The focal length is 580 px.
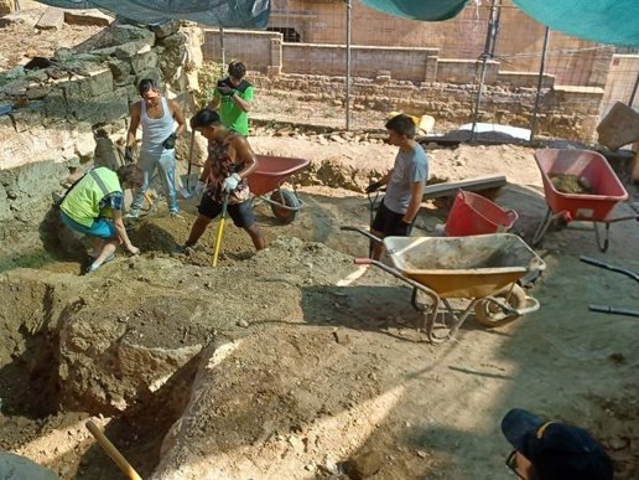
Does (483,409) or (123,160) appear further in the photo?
(123,160)

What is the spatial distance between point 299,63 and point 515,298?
10.4m

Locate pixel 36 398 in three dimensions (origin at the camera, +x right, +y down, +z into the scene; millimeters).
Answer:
(-2389, 1339, 4769)

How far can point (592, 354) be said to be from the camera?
4.32 m

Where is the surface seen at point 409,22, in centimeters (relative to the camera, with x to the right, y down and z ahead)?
(228, -554, 1511)

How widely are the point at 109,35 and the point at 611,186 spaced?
20.7ft

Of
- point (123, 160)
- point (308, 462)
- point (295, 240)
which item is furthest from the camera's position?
point (123, 160)

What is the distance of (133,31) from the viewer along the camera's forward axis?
761 cm

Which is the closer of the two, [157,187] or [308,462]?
[308,462]

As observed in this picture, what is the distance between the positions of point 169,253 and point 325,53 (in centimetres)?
897

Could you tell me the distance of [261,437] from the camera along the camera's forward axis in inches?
138

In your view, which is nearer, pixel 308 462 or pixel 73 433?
pixel 308 462

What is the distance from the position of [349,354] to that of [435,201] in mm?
3955

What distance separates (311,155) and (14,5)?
7559 mm

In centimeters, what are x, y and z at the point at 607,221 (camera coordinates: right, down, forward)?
(280, -18, 590)

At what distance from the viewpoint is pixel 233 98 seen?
6464mm

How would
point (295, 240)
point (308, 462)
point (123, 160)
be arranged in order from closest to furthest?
point (308, 462) < point (295, 240) < point (123, 160)

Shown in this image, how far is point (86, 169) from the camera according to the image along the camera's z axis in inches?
248

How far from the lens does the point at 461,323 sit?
434 cm

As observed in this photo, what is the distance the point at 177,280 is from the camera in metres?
4.99

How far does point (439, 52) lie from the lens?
14.4 m

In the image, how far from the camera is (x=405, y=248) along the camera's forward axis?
4724 millimetres

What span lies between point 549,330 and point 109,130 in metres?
5.13
